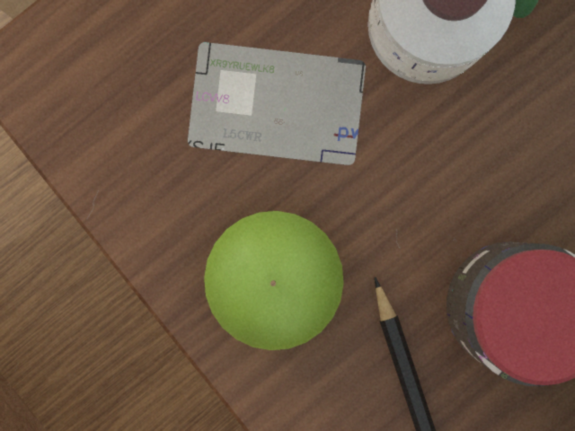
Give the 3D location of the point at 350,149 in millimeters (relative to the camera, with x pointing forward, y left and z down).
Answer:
(724, -32, -34)

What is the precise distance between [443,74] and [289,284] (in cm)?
12.5

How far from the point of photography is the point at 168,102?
725mm

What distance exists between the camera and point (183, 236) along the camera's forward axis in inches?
28.51

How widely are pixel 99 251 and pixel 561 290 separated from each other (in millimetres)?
1029

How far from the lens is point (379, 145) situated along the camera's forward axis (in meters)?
0.725

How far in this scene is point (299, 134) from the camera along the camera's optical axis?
724mm

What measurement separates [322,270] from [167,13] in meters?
0.161

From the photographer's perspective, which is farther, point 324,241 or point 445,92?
point 445,92

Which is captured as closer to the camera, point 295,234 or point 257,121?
point 295,234

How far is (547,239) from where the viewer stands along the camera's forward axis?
72.4cm

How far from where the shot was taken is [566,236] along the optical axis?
0.724m

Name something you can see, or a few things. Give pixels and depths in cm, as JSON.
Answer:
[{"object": "jar", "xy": [517, 311], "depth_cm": 62.1}]

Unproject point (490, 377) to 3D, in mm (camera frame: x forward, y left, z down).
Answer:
(724, -104, 83)

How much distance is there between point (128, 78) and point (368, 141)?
12.7cm

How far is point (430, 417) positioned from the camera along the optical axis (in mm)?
718

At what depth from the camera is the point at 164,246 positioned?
0.724m

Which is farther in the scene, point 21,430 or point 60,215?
point 60,215
